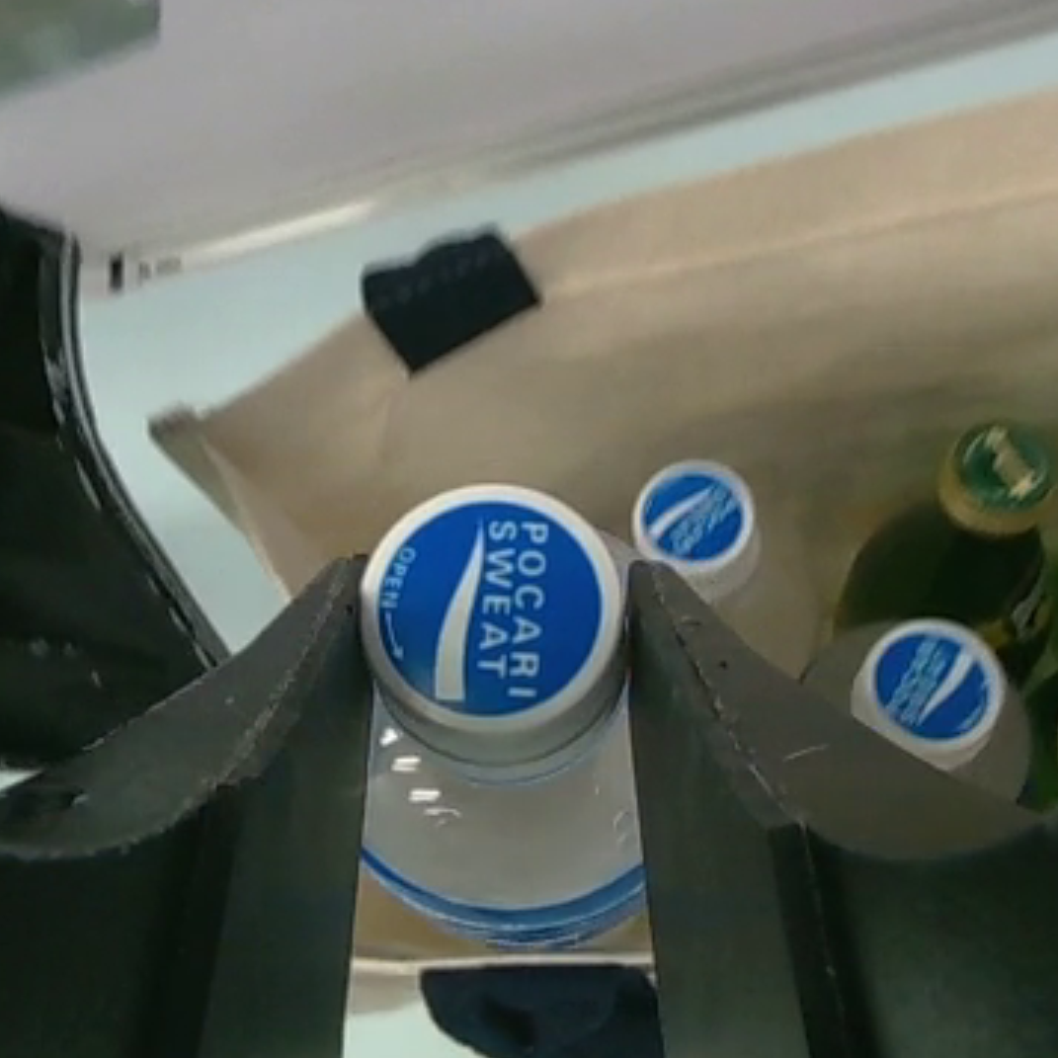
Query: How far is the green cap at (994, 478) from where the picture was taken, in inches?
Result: 12 in.
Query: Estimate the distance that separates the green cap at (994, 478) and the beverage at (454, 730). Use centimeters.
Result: 21 cm.
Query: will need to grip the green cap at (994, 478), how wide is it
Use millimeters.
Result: 27 mm.
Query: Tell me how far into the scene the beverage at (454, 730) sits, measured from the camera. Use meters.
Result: 0.12 m.
